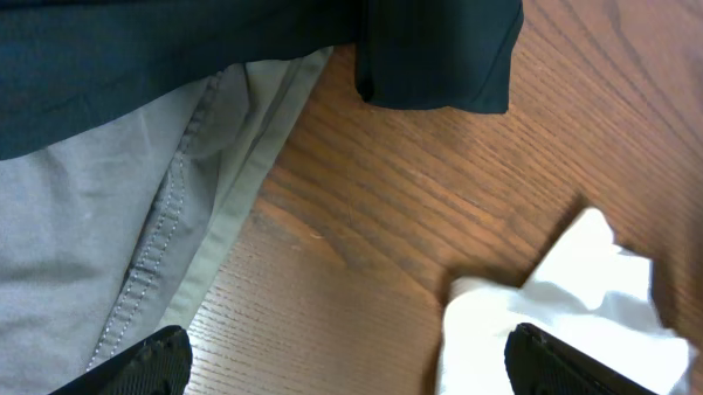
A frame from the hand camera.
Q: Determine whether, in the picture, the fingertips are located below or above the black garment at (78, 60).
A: Below.
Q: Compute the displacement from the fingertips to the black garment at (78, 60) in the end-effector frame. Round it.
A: Left by 10 centimeters, up by 6 centimeters, forward by 8 centimeters.
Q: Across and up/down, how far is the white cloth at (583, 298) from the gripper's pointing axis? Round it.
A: Right by 17 centimeters, down by 11 centimeters.
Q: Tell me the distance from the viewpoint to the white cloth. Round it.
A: 27 centimeters.
